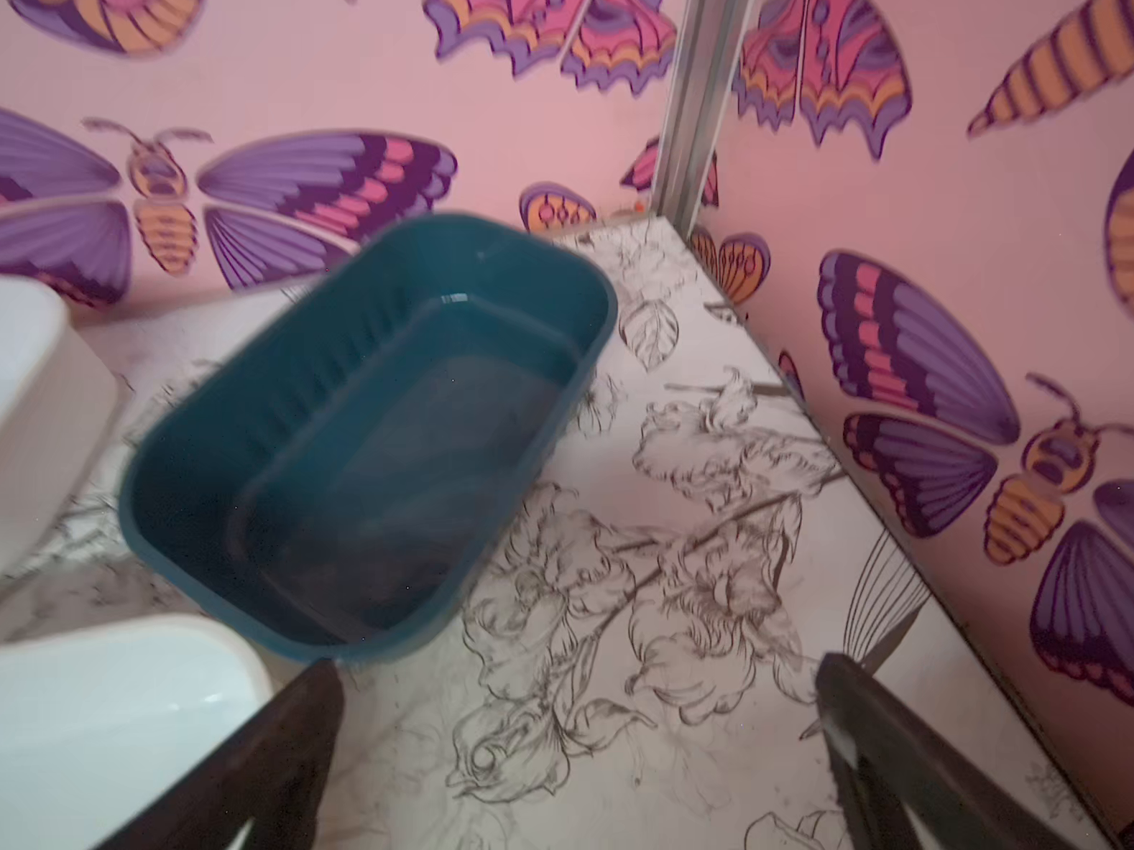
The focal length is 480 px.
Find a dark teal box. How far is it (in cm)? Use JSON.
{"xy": [379, 435], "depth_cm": 30.8}
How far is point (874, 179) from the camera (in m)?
0.28
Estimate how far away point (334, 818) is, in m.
0.20
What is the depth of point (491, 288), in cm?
36.0
